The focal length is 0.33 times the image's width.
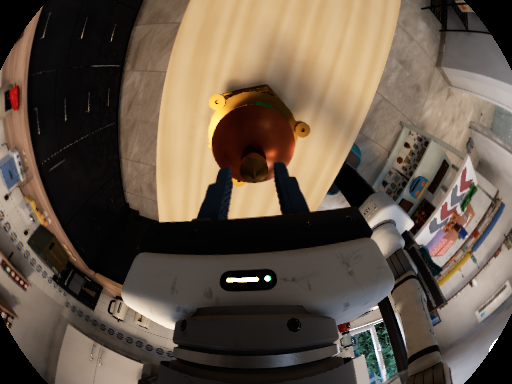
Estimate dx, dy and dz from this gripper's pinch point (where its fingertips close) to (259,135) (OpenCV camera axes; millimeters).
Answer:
(7, -48, 27)

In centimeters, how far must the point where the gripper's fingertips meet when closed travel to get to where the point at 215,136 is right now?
8.9

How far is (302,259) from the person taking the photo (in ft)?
0.185

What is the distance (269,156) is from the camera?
203 mm

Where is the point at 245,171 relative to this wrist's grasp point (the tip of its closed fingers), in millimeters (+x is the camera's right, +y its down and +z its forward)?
(-7, -2, -3)

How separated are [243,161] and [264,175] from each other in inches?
0.97

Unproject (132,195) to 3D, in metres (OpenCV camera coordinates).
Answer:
(-1.303, 0.037, 1.475)

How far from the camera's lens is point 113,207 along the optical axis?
1206 millimetres

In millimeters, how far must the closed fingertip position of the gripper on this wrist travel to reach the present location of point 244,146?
48

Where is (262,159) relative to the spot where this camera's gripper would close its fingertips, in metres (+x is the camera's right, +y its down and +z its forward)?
(0.009, -0.013, -0.003)

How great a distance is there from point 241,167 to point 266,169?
0.94 inches

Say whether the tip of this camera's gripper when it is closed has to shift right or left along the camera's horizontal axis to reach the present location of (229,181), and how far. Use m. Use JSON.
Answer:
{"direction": "left", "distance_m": 0.020}

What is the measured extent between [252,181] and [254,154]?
27 millimetres

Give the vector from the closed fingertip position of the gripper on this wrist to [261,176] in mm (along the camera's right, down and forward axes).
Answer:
(8, 3, 1)

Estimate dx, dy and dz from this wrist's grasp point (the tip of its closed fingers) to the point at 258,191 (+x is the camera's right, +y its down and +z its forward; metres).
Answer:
(0.010, 0.016, 0.309)

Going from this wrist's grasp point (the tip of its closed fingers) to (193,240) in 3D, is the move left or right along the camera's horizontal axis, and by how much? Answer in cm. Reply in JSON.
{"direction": "left", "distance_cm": 2.4}

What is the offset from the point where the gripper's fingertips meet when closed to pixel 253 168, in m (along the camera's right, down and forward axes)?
(0.001, -0.004, -0.007)

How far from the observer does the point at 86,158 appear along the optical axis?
73.5 cm

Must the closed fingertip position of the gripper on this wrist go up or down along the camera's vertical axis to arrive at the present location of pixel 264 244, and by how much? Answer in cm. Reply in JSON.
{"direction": "down", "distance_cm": 3.8}

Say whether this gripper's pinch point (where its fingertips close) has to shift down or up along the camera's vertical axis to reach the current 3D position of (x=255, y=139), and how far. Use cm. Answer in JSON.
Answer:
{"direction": "up", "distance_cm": 4.3}
